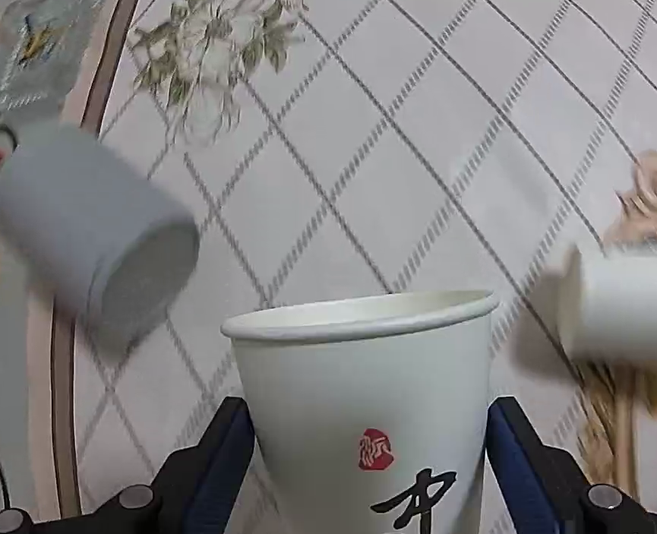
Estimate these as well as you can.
Is the camera closer to point x=338, y=143 than to point x=110, y=178?
no
Does point x=21, y=161 fall at a range of less than 50 centimeters from the camera?
yes
Need the camera-distance difference: point x=119, y=403 minus point x=602, y=292.
about 7.9 centimeters
